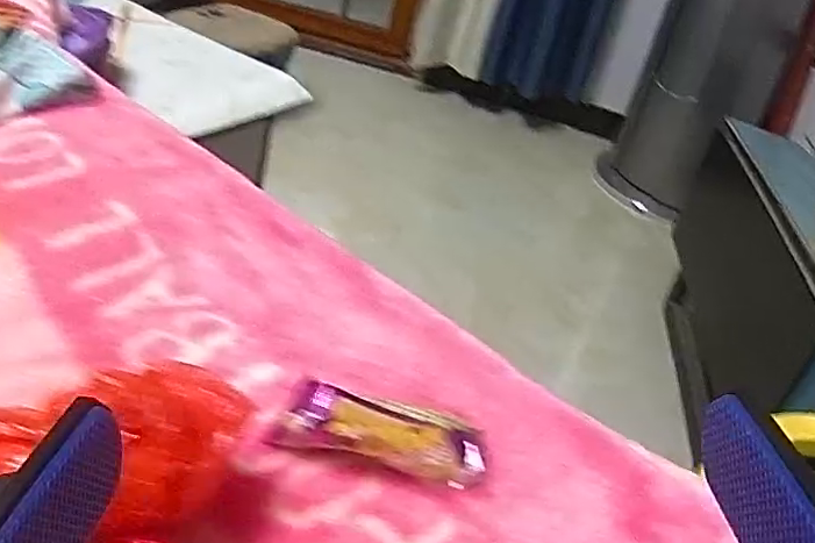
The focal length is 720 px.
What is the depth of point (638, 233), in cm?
178.3
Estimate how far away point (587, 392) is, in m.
1.203
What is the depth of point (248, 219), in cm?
38.0
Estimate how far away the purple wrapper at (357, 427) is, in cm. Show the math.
Actual size: about 7.6 cm
Edges: (286, 412), (485, 456)
Apparent size = sqrt((485 - 286)^2 + (456 - 412)^2) = 204 px
Distance = focal length * actual size / apparent size = 720 * 7.6 / 204 = 26.8 cm
